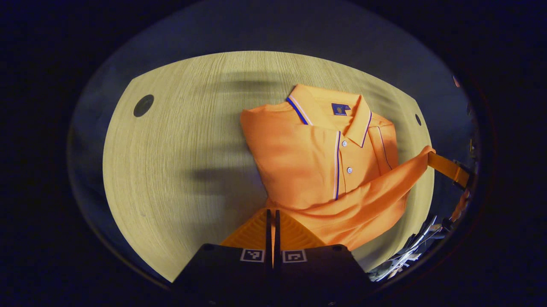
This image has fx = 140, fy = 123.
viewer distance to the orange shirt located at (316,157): 18.3 centimeters
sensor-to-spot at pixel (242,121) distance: 17.8 centimeters
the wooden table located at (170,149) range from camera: 16.5 centimeters
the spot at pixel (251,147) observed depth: 17.4 centimeters
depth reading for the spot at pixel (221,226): 15.9 centimeters
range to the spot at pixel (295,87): 20.1 centimeters
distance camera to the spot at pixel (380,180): 18.9 centimeters
